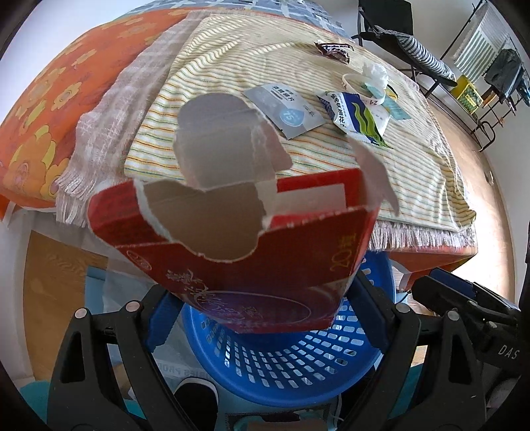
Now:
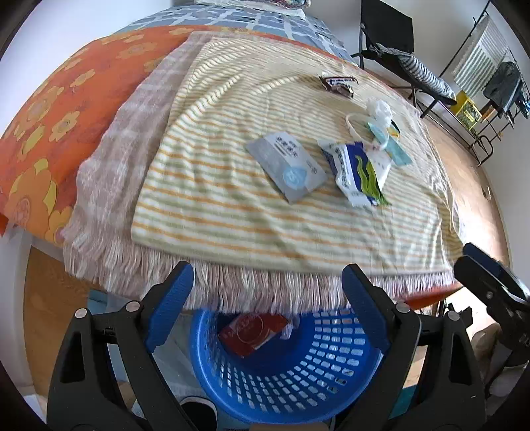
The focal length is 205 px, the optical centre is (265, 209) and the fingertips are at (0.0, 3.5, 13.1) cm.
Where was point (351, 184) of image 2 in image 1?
[349, 125]
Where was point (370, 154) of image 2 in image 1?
[367, 107]
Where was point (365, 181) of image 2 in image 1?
[363, 125]
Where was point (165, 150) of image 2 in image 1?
[165, 95]
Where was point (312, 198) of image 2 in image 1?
[310, 137]
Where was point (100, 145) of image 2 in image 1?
[101, 101]
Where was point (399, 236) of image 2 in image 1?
[404, 185]
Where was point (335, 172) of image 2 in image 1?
[332, 115]
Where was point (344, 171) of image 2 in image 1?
[342, 113]
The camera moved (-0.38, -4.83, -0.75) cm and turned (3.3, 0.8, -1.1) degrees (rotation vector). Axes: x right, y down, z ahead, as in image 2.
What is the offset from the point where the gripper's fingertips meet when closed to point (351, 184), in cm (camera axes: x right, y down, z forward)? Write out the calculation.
Match in image 1: (349, 125)
Lens distortion: too large to triangulate
Estimated depth ≈ 20.1 cm
Right of the camera ≈ 9.0 cm
Down from the camera ≈ -2.6 cm
Offset = (right, down, depth) − fingertips = (9.0, -2.6, 20.1) − (0.0, 3.5, 13.1) = (9.0, -6.1, 7.0) cm
If I closed now, would that point be between the fingertips? no
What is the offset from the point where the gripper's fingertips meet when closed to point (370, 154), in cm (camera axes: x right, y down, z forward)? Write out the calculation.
Match in image 1: (367, 107)
Lens distortion: too large to triangulate
Estimated depth ≈ 24.9 cm
Right of the camera ≈ 14.4 cm
Down from the camera ≈ -7.6 cm
Offset = (right, down, depth) − fingertips = (14.4, -7.6, 24.9) − (0.0, 3.5, 13.1) = (14.4, -11.1, 11.8) cm
If I closed now, would that point be between the fingertips? no
